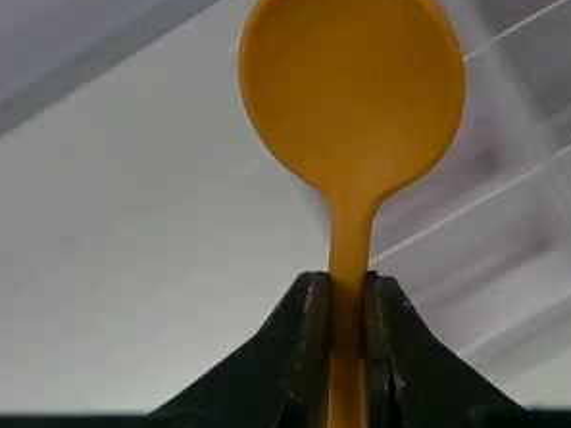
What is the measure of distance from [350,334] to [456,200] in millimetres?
270

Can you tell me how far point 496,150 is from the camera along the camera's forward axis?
14.20 inches

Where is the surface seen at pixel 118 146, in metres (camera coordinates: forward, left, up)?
(0.471, 0.101, 0.041)

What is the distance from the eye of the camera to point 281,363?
0.10 m

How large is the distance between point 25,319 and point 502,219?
0.913 ft

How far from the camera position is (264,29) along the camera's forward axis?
0.467ft

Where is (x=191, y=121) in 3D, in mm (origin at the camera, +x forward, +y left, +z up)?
(462, 56, 56)

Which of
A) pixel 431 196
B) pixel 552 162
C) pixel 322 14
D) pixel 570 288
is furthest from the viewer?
pixel 431 196

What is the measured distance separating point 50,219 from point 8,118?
0.08m

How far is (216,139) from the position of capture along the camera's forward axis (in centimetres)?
45.5

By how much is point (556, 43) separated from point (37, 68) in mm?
344

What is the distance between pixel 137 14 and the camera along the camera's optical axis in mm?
509

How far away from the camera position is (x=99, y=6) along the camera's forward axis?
1.653 ft

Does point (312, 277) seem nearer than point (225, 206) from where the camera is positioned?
Yes

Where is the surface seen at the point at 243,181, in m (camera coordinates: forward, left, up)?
(0.441, 0.024, 0.019)

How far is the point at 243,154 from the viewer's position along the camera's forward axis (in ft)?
1.47

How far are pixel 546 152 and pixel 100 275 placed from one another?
0.26 meters

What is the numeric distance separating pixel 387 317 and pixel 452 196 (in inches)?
11.39

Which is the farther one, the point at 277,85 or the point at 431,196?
the point at 431,196

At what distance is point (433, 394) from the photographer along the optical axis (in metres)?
0.09

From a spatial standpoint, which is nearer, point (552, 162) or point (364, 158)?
point (364, 158)

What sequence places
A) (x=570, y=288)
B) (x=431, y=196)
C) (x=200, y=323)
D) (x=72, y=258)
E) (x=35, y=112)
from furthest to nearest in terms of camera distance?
(x=35, y=112) → (x=72, y=258) → (x=200, y=323) → (x=431, y=196) → (x=570, y=288)

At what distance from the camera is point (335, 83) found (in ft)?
0.46
